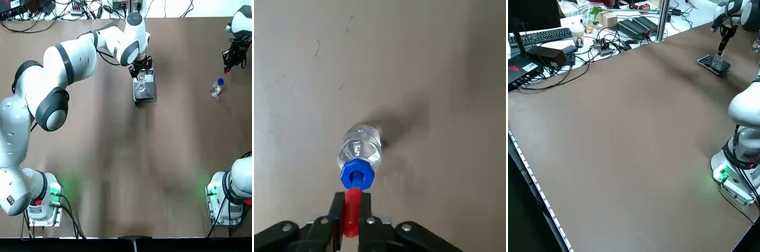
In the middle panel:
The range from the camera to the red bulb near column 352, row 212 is 13.3 centimetres.
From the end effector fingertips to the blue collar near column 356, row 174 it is 7.1 centimetres.
